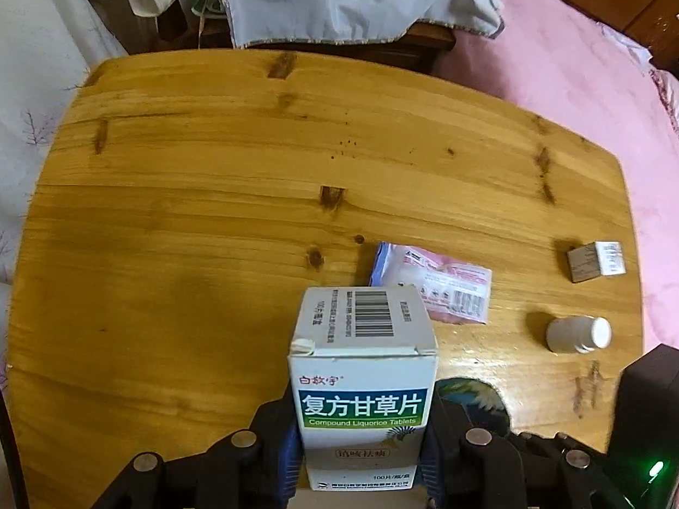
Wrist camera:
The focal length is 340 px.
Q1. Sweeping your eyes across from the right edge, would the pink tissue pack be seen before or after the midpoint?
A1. Before.

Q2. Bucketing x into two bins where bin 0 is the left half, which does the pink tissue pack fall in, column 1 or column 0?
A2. Column 1.

